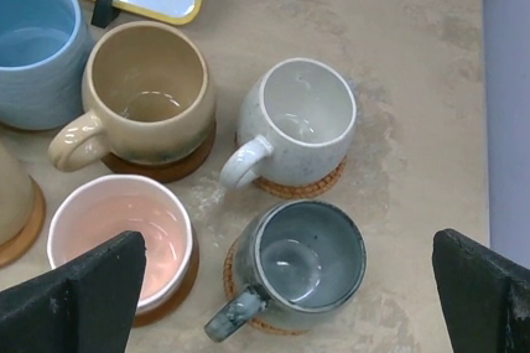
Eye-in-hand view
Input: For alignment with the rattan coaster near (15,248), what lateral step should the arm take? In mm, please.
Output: left: 213 millimeters
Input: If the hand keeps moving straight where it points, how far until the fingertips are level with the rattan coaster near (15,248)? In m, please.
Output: 0.116 meters
